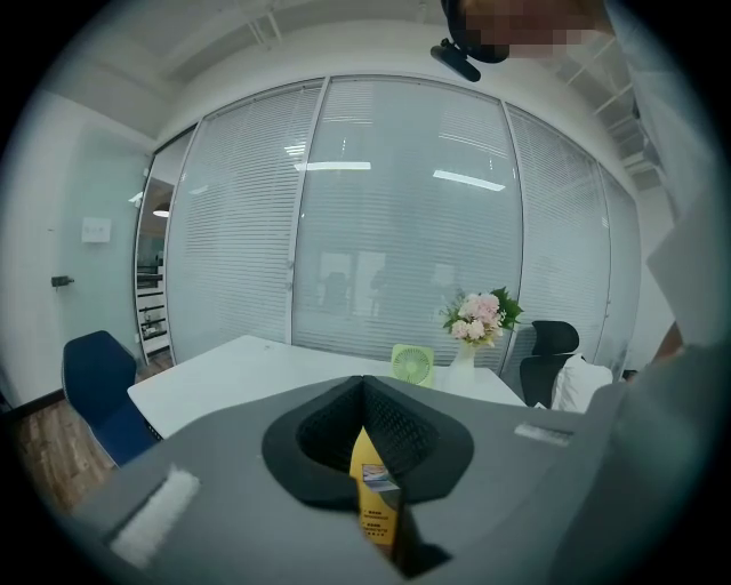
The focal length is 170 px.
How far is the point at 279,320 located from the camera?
0.750 metres

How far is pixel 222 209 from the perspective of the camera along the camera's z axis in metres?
0.726

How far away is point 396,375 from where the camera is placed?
492 mm

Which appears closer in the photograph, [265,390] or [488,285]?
[265,390]

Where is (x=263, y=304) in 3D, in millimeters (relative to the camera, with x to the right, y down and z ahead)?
(-489, 61, 750)

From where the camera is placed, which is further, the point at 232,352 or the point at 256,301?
the point at 256,301

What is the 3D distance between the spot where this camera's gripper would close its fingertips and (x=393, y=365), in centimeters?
43.7

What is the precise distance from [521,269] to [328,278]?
90.7 cm

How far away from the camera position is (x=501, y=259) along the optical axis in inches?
26.08

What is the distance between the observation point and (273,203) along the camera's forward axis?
70.8cm

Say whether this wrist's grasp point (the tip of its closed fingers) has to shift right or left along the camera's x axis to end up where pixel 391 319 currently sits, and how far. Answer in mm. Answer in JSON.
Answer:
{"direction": "right", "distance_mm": 99}

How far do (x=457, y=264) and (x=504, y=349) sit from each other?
19.67 inches

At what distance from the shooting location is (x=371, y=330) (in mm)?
729

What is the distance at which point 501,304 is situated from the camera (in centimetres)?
40.1

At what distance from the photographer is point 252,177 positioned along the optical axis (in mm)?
702

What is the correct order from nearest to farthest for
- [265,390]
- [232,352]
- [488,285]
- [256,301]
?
[265,390] < [232,352] < [488,285] < [256,301]

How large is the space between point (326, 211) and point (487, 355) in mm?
1005

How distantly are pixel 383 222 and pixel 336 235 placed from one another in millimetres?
205

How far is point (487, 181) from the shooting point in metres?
0.632

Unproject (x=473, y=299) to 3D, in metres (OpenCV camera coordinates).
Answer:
(0.274, 0.021, 0.397)

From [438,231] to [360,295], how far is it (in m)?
0.426

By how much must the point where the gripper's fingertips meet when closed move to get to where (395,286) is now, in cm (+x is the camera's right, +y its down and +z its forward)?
(11.6, -7.7, 59.6)

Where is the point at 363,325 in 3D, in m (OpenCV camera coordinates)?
(-0.009, 0.143, 0.729)

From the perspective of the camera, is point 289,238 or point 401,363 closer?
point 401,363

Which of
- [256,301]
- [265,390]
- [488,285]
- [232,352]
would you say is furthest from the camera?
[256,301]

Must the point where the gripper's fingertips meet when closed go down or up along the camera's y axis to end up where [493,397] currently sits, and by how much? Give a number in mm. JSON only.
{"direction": "down", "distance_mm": 315}

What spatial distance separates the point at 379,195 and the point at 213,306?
1.041 metres
